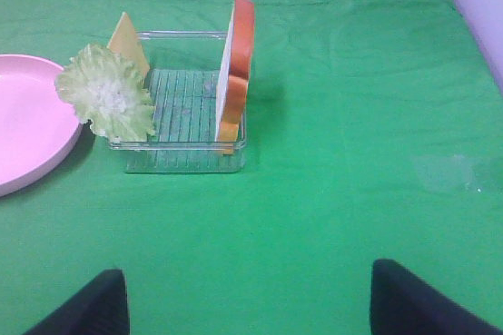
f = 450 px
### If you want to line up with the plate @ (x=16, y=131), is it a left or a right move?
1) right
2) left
2

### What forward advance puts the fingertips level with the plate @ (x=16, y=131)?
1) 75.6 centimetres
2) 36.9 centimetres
2

